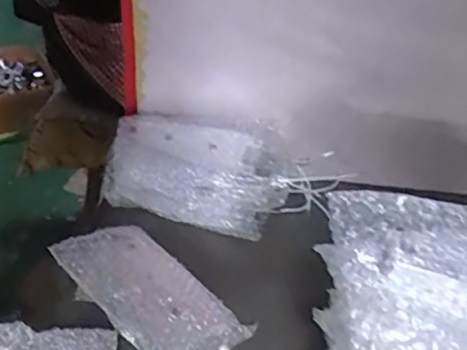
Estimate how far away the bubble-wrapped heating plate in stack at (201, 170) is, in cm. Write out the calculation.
Endpoints: (110, 151), (287, 197)
Real size ≈ 19.4 cm
Size in pixels = √((287 - 110)² + (197 - 151)²) = 183 px
Focal length ≈ 580 px
Distance = focal length × real size / size in pixels = 580 × 19.4 / 183 = 61.5 cm
